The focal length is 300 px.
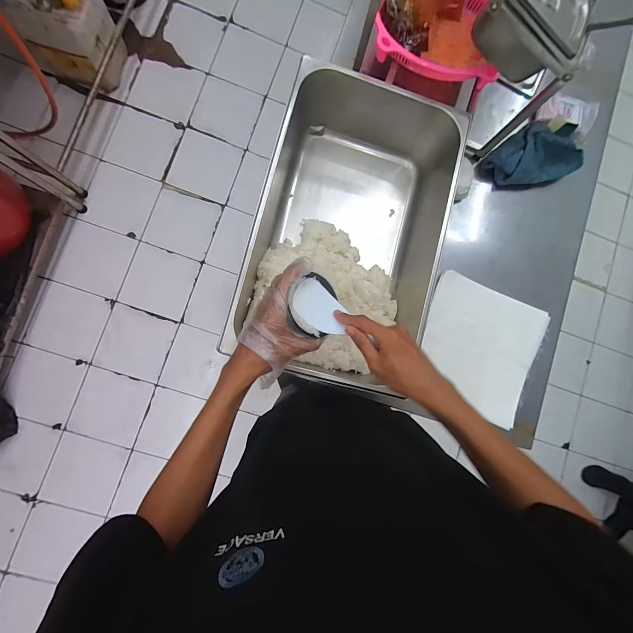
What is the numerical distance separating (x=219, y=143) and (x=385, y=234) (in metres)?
1.228

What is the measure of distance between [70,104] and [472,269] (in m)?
1.837

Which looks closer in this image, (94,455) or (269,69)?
(94,455)

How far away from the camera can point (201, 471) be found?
1.160ft

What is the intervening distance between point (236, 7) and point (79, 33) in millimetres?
799

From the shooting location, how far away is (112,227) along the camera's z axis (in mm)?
1473

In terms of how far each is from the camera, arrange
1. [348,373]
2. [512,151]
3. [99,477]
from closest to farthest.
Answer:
[348,373] → [512,151] → [99,477]

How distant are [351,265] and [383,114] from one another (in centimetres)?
30.7

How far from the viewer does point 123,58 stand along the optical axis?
55.07 inches

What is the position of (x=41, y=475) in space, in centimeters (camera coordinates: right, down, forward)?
(-119.4, 69.0, 131.2)

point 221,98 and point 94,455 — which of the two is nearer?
point 94,455

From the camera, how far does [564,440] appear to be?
5.436 feet

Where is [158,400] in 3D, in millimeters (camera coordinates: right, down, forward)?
(-735, 388, 1404)

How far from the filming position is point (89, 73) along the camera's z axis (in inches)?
52.97

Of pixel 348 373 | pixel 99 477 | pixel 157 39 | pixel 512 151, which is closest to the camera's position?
pixel 348 373

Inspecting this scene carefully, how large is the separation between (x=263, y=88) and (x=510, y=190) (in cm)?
133.5

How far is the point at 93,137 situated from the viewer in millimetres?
1382

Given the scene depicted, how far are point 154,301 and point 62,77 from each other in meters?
1.034

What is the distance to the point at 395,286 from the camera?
2.095 feet

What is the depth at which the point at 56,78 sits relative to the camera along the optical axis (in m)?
1.314

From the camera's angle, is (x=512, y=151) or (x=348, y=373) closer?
(x=348, y=373)

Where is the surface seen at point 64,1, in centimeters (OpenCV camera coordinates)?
(-92.9, -116.3, 111.6)

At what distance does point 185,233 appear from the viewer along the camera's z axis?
143.7cm
